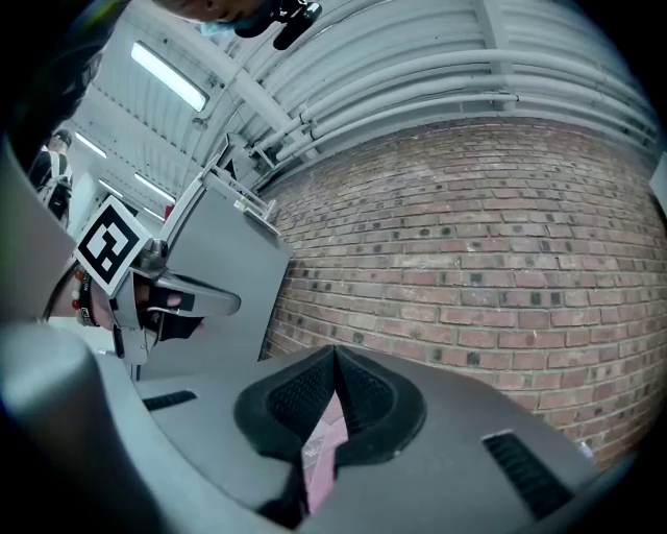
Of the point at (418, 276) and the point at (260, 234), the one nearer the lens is the point at (418, 276).
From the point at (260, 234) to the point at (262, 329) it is 43.3 cm.
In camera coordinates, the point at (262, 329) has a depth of 66.3 cm.
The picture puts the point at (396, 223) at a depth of 62.1 cm.
